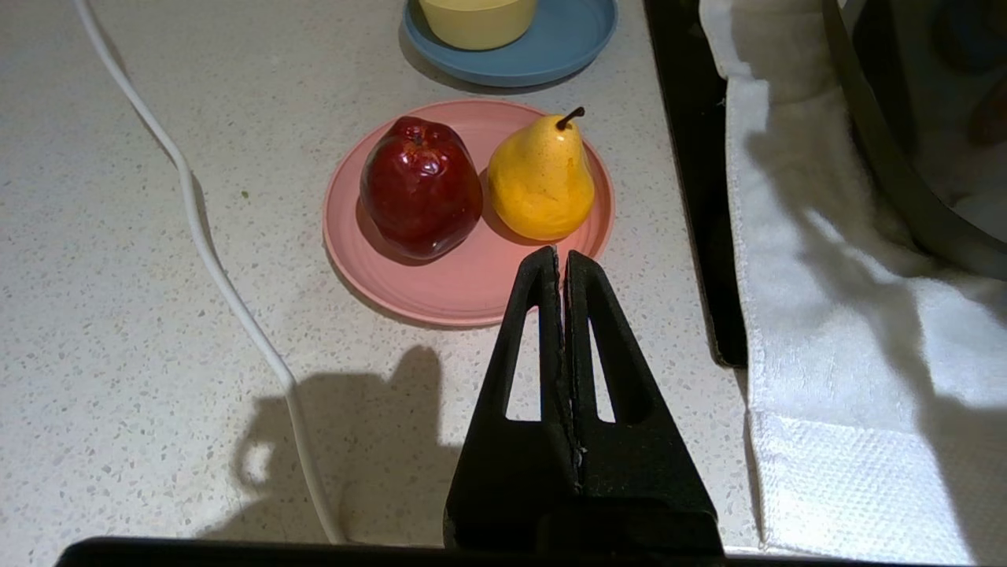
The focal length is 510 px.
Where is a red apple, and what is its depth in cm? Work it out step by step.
Position in the image: (420, 196)
Edges: (374, 149), (471, 230)
Size in the image = sqrt((471 - 374)^2 + (230 - 149)^2) = 126 px
True size: about 7.4 cm
Depth = focal length * true size / size in the image = 510 * 7.4 / 126 = 30.0 cm
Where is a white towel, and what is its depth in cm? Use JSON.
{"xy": [833, 331], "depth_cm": 31.5}
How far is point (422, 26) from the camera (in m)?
0.46
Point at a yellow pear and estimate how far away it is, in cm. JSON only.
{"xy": [540, 177], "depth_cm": 30.3}
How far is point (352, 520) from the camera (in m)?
0.27
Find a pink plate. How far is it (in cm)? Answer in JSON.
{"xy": [410, 291], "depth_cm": 33.1}
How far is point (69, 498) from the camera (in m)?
0.27
